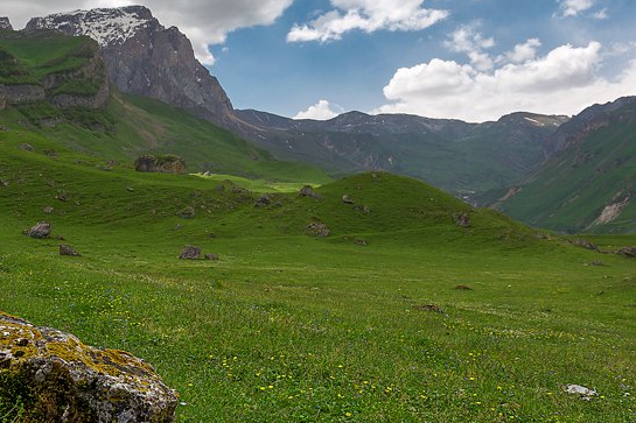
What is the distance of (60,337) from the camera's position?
22.5 feet

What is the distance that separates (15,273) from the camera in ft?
85.5

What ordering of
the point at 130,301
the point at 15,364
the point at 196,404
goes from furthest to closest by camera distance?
1. the point at 130,301
2. the point at 196,404
3. the point at 15,364

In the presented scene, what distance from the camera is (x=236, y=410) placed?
12000mm

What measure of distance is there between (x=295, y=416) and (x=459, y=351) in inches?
452

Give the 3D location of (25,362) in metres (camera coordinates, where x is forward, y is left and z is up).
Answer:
(5.73, 3.51, -1.87)

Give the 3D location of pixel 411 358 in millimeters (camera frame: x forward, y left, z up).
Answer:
(20396, -2787, -5159)

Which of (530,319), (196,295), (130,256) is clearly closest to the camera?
(196,295)

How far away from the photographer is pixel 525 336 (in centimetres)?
2939

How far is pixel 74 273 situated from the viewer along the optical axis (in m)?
29.2

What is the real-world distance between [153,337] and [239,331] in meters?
3.51

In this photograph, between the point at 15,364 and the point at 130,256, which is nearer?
the point at 15,364

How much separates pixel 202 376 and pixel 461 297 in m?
42.8

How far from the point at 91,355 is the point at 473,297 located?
51.2 m

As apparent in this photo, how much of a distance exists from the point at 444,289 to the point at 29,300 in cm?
4637

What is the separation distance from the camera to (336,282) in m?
57.5

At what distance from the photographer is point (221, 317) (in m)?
20.7

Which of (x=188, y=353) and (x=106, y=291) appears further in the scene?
(x=106, y=291)

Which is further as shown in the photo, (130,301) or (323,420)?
(130,301)

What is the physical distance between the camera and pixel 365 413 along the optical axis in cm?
1370

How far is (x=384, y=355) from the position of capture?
19852 mm

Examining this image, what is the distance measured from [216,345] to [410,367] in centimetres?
618

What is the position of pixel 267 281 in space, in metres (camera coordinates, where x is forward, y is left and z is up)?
(51.90, 5.48, -6.84)
